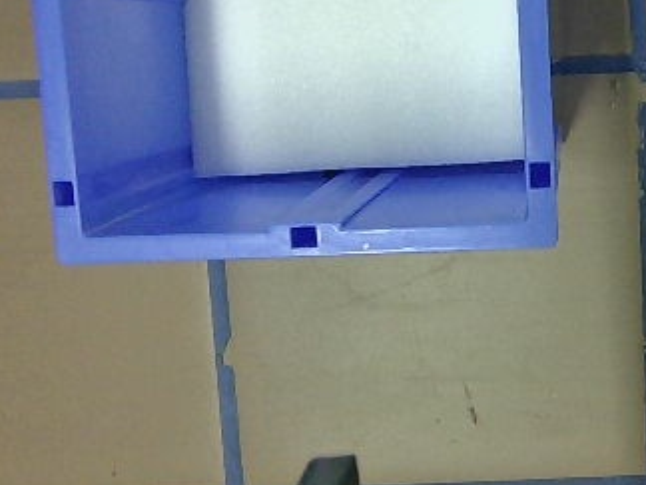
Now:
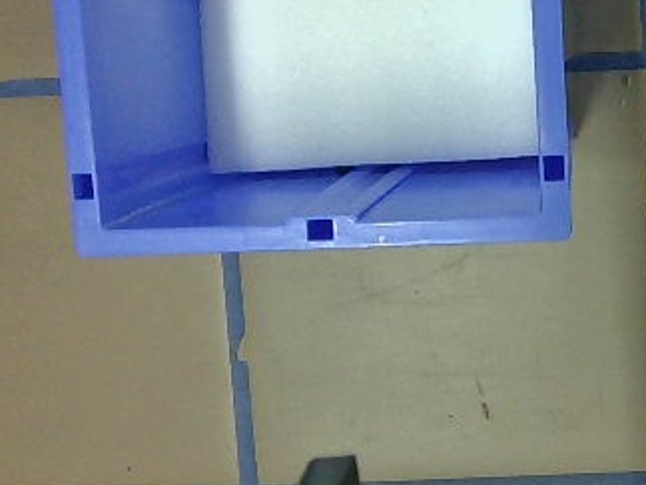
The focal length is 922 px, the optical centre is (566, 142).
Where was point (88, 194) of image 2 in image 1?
[69, 201]
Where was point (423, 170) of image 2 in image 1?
[409, 175]
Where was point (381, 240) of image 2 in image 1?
[366, 248]
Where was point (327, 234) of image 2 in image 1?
[311, 241]
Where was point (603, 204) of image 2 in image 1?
[591, 208]
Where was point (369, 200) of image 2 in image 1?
[354, 207]
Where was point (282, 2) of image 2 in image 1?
[267, 5]
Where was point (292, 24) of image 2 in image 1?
[277, 27]
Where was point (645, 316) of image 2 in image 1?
[633, 320]
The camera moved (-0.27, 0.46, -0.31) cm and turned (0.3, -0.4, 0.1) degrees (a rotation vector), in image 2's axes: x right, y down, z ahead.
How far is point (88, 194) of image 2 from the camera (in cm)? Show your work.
In image 1: (69, 201)
Lens distortion: small
Corrected for the turn = (69, 201) rotated by (-0.3, 0.4, -0.1) degrees = (77, 206)
Disparity in y = 206 - 194 = 12 px
Pixels from centre = 206 - 142 = 64 px
Depth = (focal length * move down - pixels from centre * move ahead) / disparity = (922 * 0.46 - 64 * (-0.31)) / 12 = (424.12 - (-19.84)) / 12 = 443.96 / 12 = 37.0 cm
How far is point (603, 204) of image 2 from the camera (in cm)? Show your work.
In image 1: (591, 208)
Lens distortion: small
Corrected for the turn = (591, 208) rotated by (-0.3, 0.4, -0.1) degrees = (598, 213)
Disparity in y = 213 - 204 = 9 px, too small to triangulate
Estimated depth: about 50.8 cm
